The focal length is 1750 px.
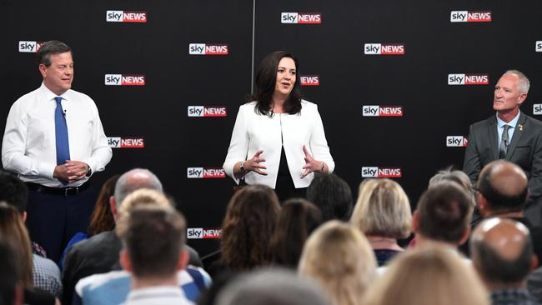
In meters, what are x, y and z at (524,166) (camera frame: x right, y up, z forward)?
(2.04, -0.11, 14.15)

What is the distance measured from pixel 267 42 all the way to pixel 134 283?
9.95 meters

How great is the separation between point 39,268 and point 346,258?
286 centimetres

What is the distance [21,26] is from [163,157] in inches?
65.9

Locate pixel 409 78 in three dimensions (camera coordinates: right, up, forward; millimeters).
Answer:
(1212, 648, 15398)

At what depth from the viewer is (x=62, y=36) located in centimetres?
1479

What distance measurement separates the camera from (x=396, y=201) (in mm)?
8281

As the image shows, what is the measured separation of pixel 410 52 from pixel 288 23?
1111 millimetres

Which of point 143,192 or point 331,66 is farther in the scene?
point 331,66

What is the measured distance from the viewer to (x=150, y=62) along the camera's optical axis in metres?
15.1

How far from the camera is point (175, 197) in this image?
15.2 m

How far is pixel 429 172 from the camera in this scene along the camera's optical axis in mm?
15539

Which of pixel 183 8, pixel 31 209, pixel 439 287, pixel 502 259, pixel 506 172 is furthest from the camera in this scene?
pixel 183 8

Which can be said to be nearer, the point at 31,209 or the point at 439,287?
the point at 439,287

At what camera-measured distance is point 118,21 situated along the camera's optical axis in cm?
1495

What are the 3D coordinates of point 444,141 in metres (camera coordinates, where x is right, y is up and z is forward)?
(1.53, 0.10, 15.47)

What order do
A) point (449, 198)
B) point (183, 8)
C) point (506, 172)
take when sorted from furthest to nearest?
point (183, 8) → point (506, 172) → point (449, 198)

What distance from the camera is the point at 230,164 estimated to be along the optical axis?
42.3 feet

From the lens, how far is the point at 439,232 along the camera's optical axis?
713cm

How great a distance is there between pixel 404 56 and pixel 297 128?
2.68m

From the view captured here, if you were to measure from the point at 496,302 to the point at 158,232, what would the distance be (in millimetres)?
1053

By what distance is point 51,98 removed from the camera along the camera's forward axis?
1294 centimetres
